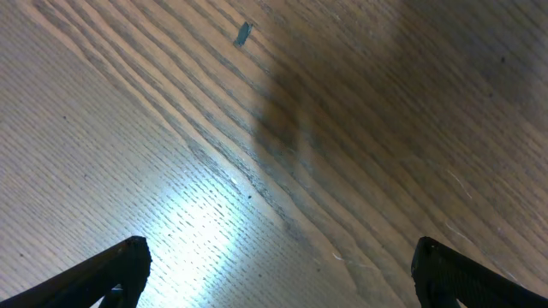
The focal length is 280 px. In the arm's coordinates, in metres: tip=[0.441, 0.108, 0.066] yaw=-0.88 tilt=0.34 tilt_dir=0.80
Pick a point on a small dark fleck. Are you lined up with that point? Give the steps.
Small dark fleck: at (246, 28)
Spot straight below the gripper: (279, 192)
Error right in the image ≈ -0.020 m
Error up in the image ≈ 0.100 m
Image right, in the arm's axes = (cos(yaw), sin(yaw)) = (cos(-0.88), sin(-0.88)) = (0.637, -0.771)
Image up, in the arm's axes = (-sin(yaw), cos(yaw)) = (0.771, 0.637)
Move = error right * image right + error up * image up = -0.020 * (0.637, -0.771) + 0.100 * (0.771, 0.637) = (0.064, 0.079) m
Target = tip + move = (0.441, 0.108) + (0.064, 0.079) = (0.505, 0.187) m
Length of the move = sqrt(0.064^2 + 0.079^2) = 0.102 m
Lined up (within 0.02 m)? 0.102 >= 0.02, so no
